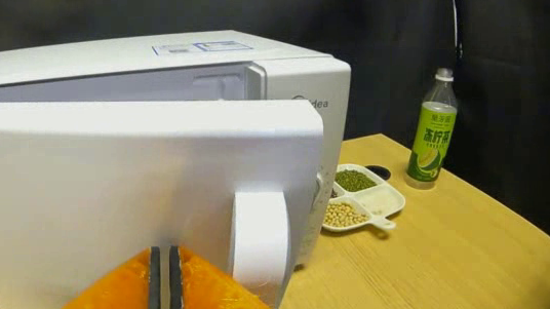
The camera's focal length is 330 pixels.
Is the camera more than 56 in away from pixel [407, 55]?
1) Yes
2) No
2) No

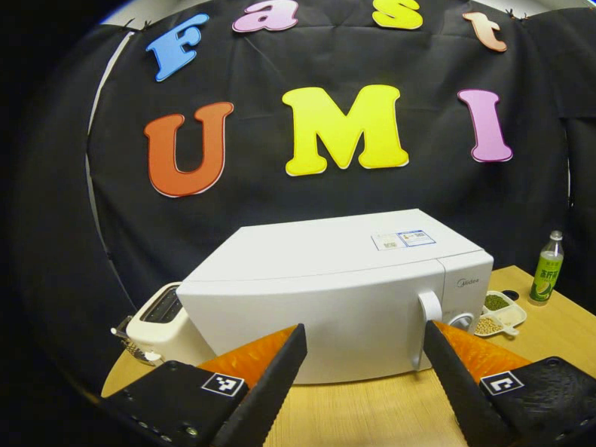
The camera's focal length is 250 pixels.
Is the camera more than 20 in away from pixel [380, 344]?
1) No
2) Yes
1) No

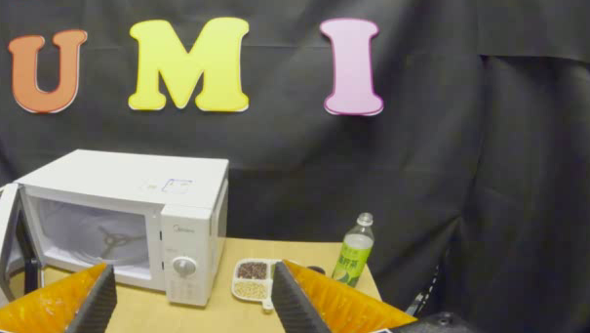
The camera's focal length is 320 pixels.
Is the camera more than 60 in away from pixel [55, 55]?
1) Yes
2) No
2) No

